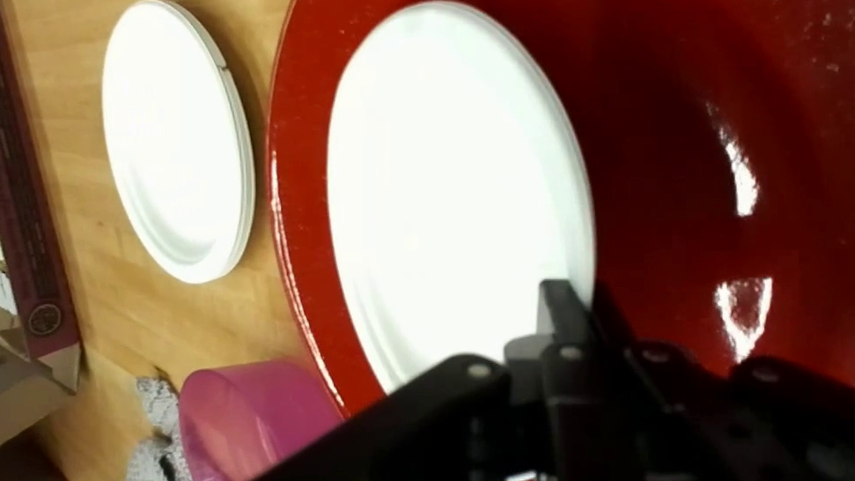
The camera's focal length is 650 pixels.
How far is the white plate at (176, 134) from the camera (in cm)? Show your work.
Physical size ≈ 14.7 cm
Edges: (142, 0), (212, 278)
Size in the image = sqrt((212 - 142)^2 + (278 - 0)^2) = 287 px
Distance = focal length * physical size / size in the image = 650 * 14.7 / 287 = 33.3 cm
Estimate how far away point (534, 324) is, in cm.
20.4
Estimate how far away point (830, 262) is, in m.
0.155
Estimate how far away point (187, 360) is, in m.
0.449
